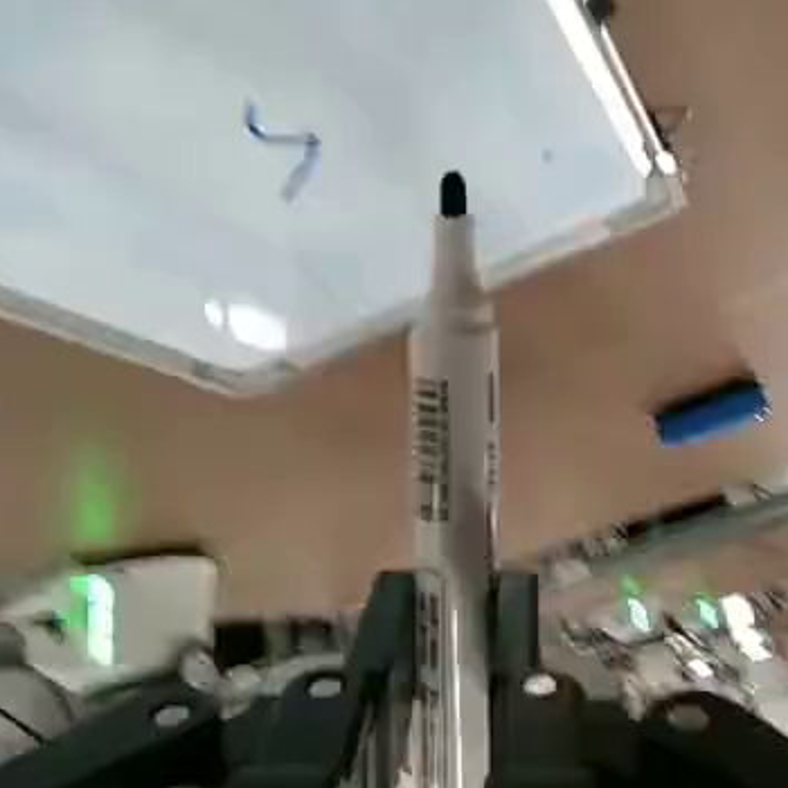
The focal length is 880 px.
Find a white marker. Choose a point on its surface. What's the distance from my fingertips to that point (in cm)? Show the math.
Where the fingertips would meet: at (459, 618), depth ≈ 15.6 cm
White marker: at (453, 334), depth ≈ 13.7 cm
Forward = object depth − fingertip depth = 13.7 − 15.6 = -1.9 cm
Right of the fingertips ≈ 0.0 cm
Down from the fingertips ≈ -5.1 cm
Distance = √(forward² + right² + down²) = √((-1.9)² + 0.0² + (-5.1)²) = 5.4 cm
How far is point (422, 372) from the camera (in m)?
0.14
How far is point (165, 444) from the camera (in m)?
0.61
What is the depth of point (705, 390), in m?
0.83
